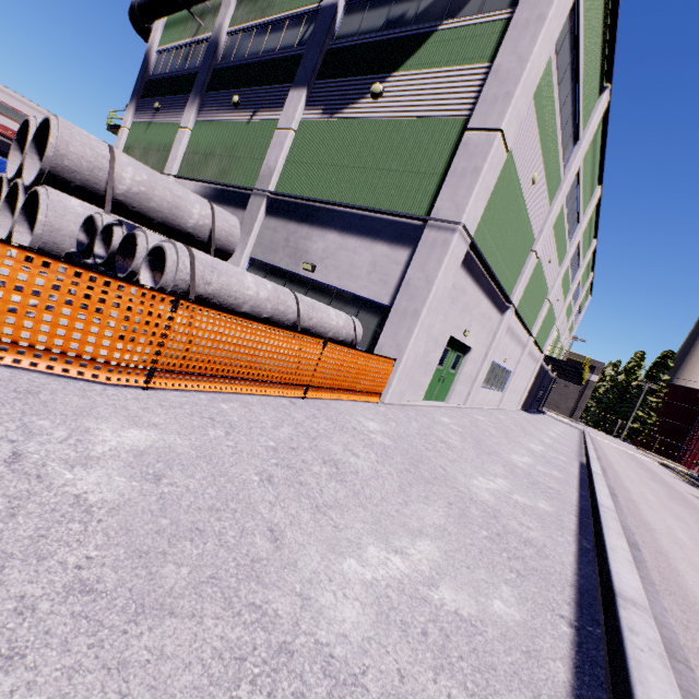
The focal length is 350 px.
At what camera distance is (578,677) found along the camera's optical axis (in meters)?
3.02

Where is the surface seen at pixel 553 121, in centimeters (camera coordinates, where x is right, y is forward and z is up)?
(691, 1186, 773)

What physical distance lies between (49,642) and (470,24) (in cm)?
1438

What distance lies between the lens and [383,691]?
2234mm

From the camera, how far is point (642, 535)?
24.5ft

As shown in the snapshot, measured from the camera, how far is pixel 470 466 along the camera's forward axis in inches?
313

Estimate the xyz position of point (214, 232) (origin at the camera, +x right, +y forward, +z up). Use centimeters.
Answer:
(-458, 1186, 398)

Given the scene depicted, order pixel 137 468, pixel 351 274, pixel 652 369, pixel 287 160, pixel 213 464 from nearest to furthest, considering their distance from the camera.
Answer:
pixel 137 468
pixel 213 464
pixel 351 274
pixel 287 160
pixel 652 369

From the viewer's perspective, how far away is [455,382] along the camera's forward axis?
14.4m

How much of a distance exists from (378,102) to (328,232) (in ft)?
14.6

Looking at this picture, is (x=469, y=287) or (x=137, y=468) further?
(x=469, y=287)

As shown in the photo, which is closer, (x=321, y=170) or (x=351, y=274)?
(x=351, y=274)

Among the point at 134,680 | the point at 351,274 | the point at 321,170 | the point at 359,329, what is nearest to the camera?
the point at 134,680

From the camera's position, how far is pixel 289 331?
233 inches

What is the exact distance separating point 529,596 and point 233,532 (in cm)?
339

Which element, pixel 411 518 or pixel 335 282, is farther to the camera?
pixel 335 282

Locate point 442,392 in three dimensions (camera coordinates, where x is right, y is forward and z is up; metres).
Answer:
(3.73, 13.97, -1.72)

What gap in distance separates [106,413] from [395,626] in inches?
130

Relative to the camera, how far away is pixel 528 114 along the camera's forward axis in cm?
1011

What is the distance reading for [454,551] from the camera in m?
4.22

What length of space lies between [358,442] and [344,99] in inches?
478

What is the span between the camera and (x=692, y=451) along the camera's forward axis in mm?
53594

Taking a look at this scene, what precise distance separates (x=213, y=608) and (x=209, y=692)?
482 mm
